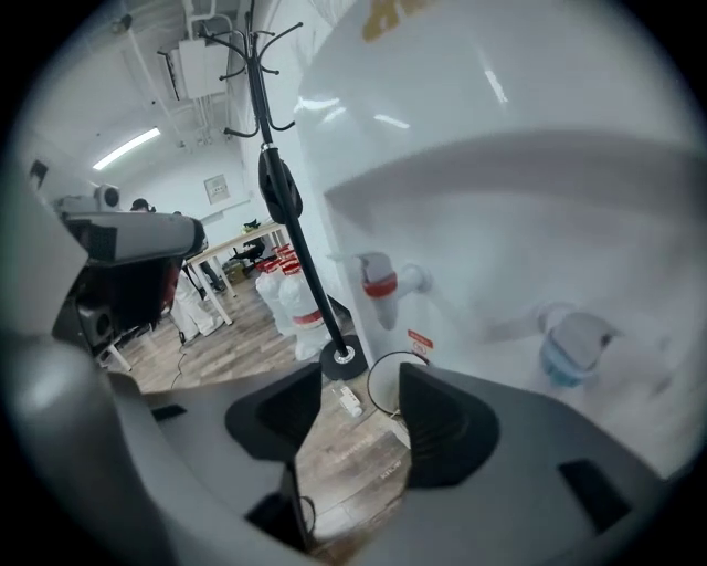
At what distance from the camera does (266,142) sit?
1.381 feet

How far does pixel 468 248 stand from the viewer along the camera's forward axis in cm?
10.4

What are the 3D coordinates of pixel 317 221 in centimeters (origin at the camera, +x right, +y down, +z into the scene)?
(-24.3, -35.0, 94.1)

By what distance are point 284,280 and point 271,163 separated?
25.34 inches

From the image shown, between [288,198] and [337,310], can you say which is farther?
[337,310]

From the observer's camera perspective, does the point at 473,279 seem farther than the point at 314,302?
No

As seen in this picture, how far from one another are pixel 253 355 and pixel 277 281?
635 mm

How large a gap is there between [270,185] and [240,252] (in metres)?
3.63

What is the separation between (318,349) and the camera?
984 millimetres

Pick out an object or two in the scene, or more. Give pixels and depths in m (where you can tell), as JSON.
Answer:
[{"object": "blue tap", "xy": [569, 348]}, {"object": "black coat stand", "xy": [289, 211], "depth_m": 0.538}, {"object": "red tap", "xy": [381, 286], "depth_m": 0.115}]

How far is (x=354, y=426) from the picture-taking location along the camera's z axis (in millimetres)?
553

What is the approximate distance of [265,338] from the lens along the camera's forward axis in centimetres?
124.0

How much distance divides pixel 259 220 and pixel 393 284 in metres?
4.50

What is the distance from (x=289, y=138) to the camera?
28.75 inches

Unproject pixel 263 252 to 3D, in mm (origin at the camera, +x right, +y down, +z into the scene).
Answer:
(-2082, -613, 3327)

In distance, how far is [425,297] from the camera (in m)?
0.15

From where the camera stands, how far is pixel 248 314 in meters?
1.67

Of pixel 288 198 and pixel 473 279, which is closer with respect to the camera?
pixel 473 279
